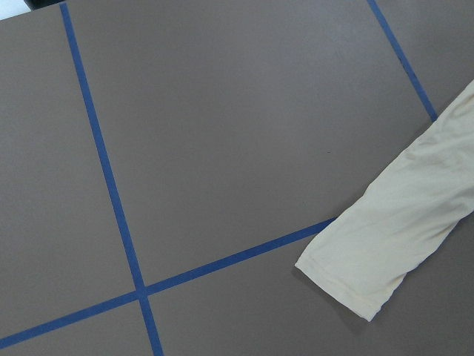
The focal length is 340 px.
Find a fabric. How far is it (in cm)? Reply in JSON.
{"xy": [363, 255], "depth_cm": 38.3}
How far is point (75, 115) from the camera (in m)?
0.42
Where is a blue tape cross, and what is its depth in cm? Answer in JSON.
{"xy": [121, 219], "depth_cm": 39.5}
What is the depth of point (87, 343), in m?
0.36
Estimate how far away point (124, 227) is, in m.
0.39
